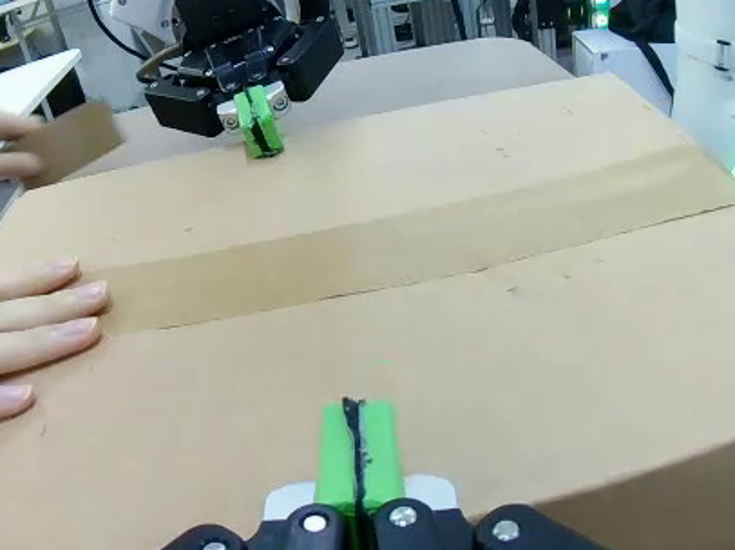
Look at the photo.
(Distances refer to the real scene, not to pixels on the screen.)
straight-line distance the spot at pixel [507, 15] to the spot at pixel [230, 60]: 210.7 centimetres
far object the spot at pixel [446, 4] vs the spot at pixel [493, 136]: the spot at pixel [446, 4]
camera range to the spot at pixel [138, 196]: 31.6 centimetres
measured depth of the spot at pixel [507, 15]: 222.2 centimetres
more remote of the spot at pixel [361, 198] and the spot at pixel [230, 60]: the spot at pixel [230, 60]
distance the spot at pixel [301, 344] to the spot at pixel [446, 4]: 212.6 centimetres
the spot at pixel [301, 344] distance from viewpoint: 19.5 centimetres
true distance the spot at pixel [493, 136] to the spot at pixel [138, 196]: 17.9 centimetres
